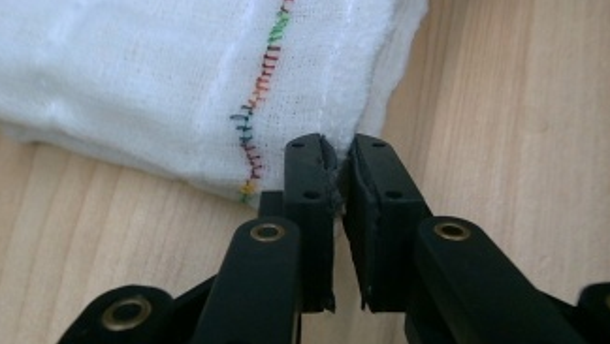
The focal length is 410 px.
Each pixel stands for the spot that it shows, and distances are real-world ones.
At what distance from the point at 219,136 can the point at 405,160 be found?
0.058m

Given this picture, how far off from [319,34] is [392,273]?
70 mm

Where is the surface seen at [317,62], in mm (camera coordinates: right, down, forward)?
(3, -30, 113)

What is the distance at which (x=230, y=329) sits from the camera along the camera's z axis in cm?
5.4

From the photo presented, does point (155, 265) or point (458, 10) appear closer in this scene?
point (155, 265)

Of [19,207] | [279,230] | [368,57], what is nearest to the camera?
[279,230]

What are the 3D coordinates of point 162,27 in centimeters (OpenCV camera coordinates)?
(-4.2, -4.3, 12.0)

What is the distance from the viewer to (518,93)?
13.4cm

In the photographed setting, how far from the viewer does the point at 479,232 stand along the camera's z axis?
74 millimetres

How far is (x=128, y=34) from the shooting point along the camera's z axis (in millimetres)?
119

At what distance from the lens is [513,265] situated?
0.213 feet

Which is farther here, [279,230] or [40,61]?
[40,61]

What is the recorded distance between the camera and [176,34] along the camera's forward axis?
120mm

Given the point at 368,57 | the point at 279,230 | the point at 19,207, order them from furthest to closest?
the point at 19,207, the point at 368,57, the point at 279,230

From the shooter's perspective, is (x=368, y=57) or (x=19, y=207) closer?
(x=368, y=57)

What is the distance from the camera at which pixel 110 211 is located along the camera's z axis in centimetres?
13.3

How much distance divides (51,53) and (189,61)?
39 mm

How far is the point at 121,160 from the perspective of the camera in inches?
5.31

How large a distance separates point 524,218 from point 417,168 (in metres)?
0.034

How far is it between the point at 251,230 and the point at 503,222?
0.268 feet

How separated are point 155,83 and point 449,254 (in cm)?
9.0

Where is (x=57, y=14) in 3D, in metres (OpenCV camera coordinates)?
(-0.073, -0.047, 0.121)

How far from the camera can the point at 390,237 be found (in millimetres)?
79
